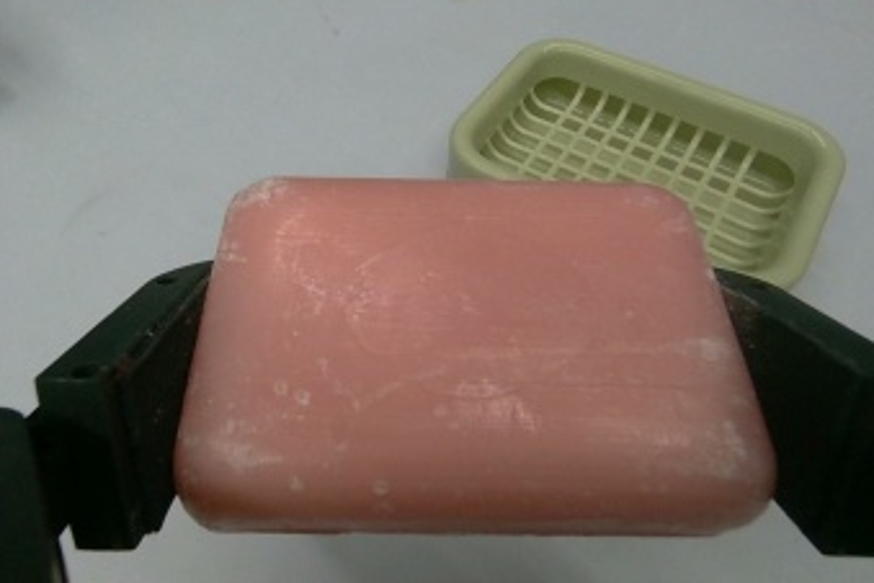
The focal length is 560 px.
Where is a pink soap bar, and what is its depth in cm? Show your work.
Pixel: (470, 375)
Endpoints: (198, 353), (742, 360)
Size in pixels = sqrt((742 - 198)^2 + (360 - 353)^2) = 544 px
True size ≈ 7.4 cm
Depth = focal length * true size / size in pixels = 560 * 7.4 / 544 = 7.6 cm
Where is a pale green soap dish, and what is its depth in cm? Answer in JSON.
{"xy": [583, 114], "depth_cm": 24.0}
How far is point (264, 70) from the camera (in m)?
0.280
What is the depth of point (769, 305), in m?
0.081
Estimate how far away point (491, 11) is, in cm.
29.9
